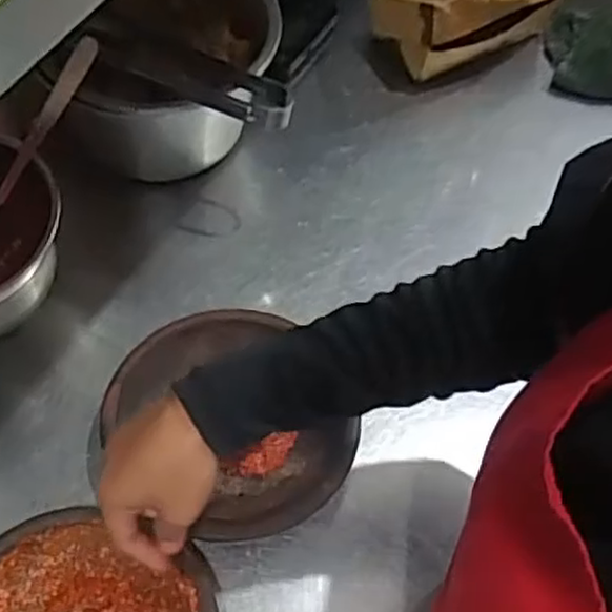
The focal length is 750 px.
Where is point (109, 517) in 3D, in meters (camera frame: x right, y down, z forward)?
(-0.119, 0.127, 0.426)

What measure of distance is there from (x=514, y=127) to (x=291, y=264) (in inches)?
11.06

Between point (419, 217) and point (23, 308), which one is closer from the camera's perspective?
point (23, 308)

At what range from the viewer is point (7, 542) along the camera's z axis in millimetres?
508

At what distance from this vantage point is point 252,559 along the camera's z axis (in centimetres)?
54.9

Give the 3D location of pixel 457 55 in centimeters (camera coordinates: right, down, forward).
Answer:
(14.4, -23.8, 82.5)

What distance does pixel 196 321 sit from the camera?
2.045 feet

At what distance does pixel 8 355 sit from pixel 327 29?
49.4 cm

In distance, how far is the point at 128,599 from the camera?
0.511 meters

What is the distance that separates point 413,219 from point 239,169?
0.582 ft

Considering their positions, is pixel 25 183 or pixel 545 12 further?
pixel 545 12

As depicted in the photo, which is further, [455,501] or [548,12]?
[548,12]

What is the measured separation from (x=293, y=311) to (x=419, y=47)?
31.1 cm

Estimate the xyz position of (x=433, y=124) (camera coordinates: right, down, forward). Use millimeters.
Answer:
(124, -176, 829)

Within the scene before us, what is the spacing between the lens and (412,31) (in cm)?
81.9

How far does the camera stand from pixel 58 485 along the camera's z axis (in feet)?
1.906

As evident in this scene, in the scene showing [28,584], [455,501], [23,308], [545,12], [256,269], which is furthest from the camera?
[545,12]

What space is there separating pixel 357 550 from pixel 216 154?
0.411m

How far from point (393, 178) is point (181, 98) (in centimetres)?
22.9

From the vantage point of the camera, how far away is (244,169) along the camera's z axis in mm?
778

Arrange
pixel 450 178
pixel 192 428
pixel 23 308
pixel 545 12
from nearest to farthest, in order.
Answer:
pixel 192 428 < pixel 23 308 < pixel 450 178 < pixel 545 12

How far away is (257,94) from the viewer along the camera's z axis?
0.678m

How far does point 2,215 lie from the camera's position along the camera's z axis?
64.6 cm
